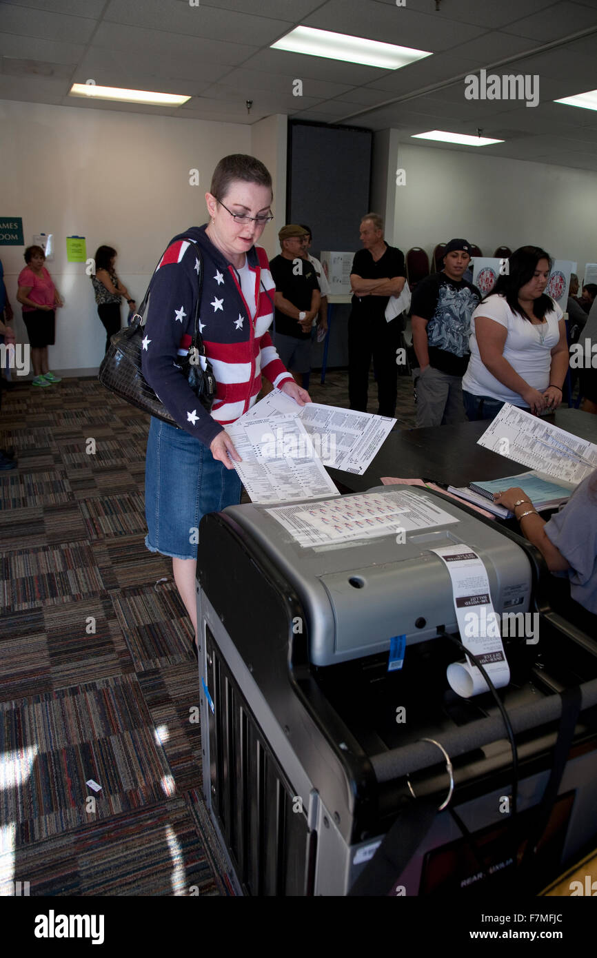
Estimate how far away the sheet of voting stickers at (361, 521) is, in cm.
95.7
